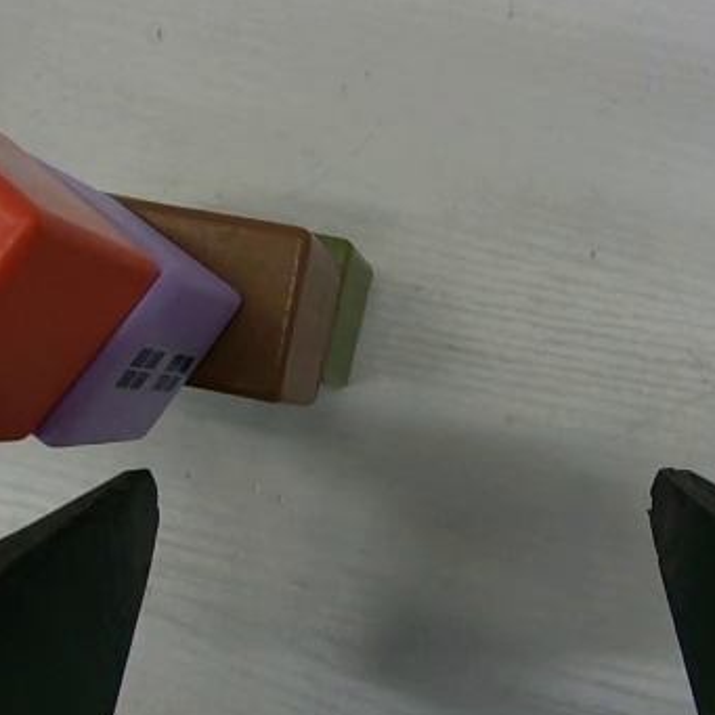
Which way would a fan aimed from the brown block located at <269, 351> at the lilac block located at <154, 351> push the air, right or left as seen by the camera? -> left
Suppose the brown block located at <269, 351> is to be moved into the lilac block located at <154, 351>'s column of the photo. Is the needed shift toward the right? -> no
